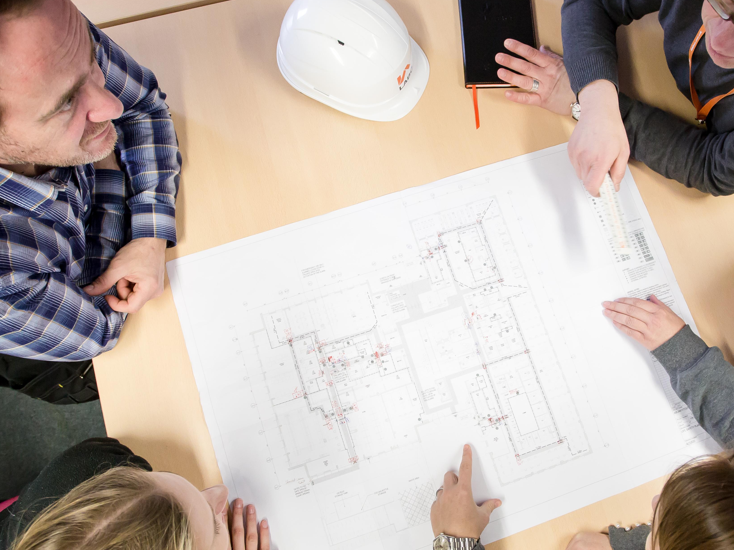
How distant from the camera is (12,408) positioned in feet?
6.06

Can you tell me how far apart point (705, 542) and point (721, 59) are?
2.38ft

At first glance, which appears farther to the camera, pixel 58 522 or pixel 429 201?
pixel 429 201

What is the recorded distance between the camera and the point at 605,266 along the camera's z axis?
3.23 ft

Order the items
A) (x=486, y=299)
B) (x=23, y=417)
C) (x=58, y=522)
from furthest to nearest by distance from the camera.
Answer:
1. (x=23, y=417)
2. (x=486, y=299)
3. (x=58, y=522)

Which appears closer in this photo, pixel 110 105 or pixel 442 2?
pixel 110 105

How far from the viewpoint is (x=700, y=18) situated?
37.6 inches

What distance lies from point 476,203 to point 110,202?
0.65 metres

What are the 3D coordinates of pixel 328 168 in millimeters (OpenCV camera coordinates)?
(-61, -195, 1098)

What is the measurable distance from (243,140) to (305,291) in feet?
1.04

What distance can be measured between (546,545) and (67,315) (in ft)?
2.74

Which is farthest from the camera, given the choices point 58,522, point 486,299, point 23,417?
point 23,417

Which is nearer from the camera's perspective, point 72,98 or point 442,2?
point 72,98

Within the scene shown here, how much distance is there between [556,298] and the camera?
0.98 metres

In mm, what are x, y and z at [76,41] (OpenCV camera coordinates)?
(-385, -317, 880)

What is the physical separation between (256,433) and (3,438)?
1200 millimetres

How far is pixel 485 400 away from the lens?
0.95 metres

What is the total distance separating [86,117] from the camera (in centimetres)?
93

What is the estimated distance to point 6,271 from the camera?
3.06 feet

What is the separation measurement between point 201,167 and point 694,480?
0.97 meters

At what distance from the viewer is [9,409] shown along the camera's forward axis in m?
1.85

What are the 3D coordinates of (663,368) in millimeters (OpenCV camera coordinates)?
(512, 162, 924)

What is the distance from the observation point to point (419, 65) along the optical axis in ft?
3.56
